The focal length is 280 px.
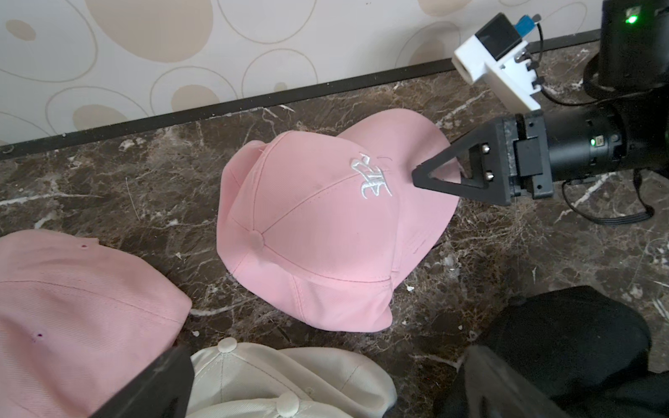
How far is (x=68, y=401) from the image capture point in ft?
0.61

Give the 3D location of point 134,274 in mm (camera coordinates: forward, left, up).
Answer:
(225, 162, -50)

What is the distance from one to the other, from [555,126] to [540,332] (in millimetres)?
154

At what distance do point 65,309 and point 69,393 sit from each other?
0.171 ft

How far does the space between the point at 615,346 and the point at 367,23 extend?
1.227 feet

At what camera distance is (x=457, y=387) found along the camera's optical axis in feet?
0.71

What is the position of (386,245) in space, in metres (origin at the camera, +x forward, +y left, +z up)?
(0.235, -0.042, -0.028)

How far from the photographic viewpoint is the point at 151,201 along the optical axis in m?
0.29

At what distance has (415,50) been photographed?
1.333ft

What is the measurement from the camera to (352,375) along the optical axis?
0.745 feet

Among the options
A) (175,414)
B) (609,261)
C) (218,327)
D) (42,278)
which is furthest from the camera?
(609,261)

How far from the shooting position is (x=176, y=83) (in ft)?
1.08

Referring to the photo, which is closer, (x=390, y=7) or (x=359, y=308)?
(x=359, y=308)

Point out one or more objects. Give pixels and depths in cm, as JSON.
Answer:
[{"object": "back wall", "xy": [231, 14], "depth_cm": 28.6}]

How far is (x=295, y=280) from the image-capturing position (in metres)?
0.23

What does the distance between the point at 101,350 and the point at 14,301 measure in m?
0.06

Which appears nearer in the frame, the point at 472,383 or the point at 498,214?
the point at 472,383

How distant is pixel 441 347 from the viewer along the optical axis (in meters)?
0.27
